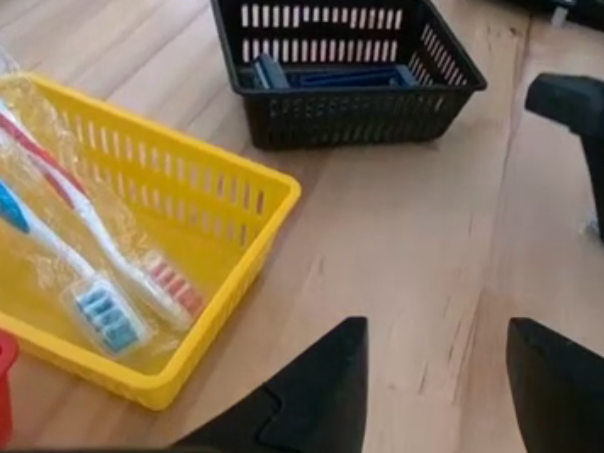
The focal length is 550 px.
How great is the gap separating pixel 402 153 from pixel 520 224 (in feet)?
0.295

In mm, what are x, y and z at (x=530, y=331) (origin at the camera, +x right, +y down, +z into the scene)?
(40, 18, 91)

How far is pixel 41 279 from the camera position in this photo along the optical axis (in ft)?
0.810

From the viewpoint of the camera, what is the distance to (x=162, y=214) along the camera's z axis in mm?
300

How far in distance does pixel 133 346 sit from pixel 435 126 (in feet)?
0.747

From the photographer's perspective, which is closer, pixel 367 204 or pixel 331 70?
pixel 367 204

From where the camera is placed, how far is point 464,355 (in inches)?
10.46

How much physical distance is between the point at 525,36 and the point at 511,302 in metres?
0.310

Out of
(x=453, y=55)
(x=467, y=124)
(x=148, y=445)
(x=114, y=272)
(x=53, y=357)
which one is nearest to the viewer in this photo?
(x=53, y=357)

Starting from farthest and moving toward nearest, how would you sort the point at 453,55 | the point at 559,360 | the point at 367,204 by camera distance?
the point at 453,55
the point at 367,204
the point at 559,360

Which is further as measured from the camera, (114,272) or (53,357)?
(114,272)

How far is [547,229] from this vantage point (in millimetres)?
329

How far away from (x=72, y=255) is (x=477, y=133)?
0.274 m

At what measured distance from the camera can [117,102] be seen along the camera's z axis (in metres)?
0.369

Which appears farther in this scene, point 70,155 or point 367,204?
point 367,204

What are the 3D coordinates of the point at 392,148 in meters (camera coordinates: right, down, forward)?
(0.061, -0.052, 0.366)

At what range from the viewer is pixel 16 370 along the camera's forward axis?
0.248 meters

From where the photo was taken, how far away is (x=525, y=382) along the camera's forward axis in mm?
89

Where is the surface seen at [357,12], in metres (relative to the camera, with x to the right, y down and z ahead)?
(0.040, -0.152, 0.395)

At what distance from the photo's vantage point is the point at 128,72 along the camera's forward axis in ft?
1.279

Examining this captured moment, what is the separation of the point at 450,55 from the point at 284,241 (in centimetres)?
17.6

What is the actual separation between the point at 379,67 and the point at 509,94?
0.360 feet

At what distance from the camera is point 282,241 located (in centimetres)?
30.6
